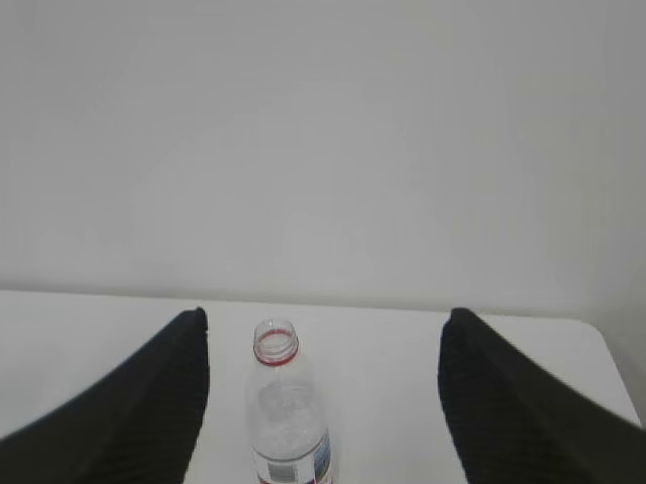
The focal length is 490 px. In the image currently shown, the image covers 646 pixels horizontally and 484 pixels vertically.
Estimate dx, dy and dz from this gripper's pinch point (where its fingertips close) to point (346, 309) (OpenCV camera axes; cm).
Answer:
(3.1, 9.4, 56.6)

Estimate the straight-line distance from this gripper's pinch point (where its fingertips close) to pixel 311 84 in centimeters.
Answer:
43.2

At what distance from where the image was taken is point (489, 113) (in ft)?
1.69

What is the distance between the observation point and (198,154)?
586 mm

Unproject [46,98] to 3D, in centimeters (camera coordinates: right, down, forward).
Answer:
(-31.5, -14.2, 56.6)

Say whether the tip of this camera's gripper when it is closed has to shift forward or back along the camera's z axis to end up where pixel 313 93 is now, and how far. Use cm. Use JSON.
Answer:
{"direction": "forward", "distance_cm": 40.2}

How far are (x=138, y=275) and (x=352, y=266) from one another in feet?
1.02

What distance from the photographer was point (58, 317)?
697mm

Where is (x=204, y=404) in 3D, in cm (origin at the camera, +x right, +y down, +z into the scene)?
(-2.8, 4.2, 11.6)

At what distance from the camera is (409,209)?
0.60 m

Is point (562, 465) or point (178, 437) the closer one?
point (562, 465)

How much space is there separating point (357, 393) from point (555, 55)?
40.9cm

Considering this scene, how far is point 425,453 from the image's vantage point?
505 mm

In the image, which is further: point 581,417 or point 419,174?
point 419,174

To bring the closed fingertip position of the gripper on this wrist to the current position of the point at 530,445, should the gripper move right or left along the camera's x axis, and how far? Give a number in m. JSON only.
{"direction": "right", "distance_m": 0.031}

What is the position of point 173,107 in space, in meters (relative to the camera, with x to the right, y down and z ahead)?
(-0.169, -0.129, 0.553)

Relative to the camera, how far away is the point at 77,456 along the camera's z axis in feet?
0.21

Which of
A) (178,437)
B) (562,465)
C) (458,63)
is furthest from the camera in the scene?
(458,63)

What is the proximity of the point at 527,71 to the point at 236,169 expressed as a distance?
33.2 cm

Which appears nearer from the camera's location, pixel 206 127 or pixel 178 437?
pixel 178 437

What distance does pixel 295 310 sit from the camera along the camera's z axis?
0.69 metres

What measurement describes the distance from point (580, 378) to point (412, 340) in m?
0.19

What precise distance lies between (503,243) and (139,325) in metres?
0.49

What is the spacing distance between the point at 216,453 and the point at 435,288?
1.108 ft

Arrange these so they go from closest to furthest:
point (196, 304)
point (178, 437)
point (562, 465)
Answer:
point (562, 465) < point (178, 437) < point (196, 304)

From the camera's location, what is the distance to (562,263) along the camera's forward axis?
0.61 metres

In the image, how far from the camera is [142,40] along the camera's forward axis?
512 millimetres
